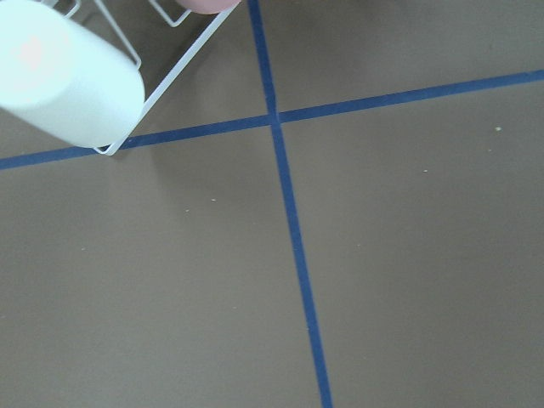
Query: What's the depth of the spot at pixel (421, 223) in this frame (millimetres)?
Result: 355 millimeters
Query: From the camera, how far is the spot at pixel (459, 92) (millimetres)?
Result: 356 millimeters
Query: What depth would a depth sensor at the camera report for the spot at pixel (475, 109) (millimetres)?
Result: 355 millimeters
Query: Estimate the camera's range to the spot at pixel (284, 36). In millimetres, please.
Result: 356 millimeters
Query: Can you tell how far the spot at pixel (79, 327) is from the camera (millimetres)?
Result: 357 millimeters
Query: Give me the depth of the spot at pixel (308, 347). In millimetres, please.
Result: 355 millimeters
